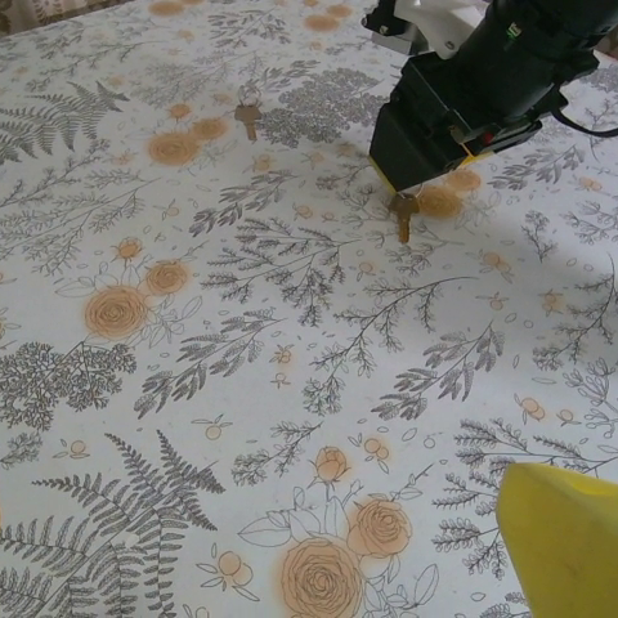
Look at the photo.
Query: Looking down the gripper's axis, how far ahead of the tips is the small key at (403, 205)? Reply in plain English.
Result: Along the gripper's pointing direction, the small key at (403, 205) lies ahead of the fingertips by 13 inches.
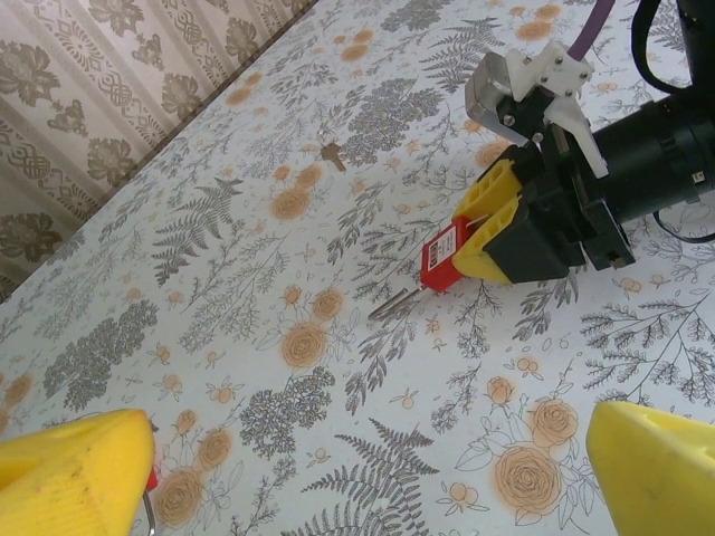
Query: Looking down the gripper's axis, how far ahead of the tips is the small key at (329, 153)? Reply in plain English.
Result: Along the gripper's pointing direction, the small key at (329, 153) lies ahead of the fingertips by 17 inches.
